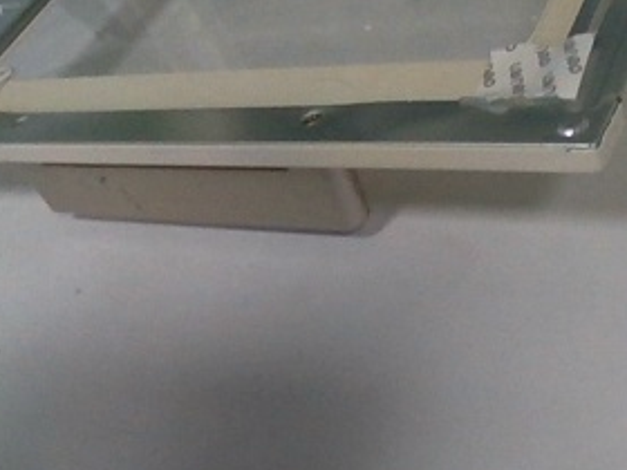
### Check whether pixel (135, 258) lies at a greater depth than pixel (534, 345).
yes

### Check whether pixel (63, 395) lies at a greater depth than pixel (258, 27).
no

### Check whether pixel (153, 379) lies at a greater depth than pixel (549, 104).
yes

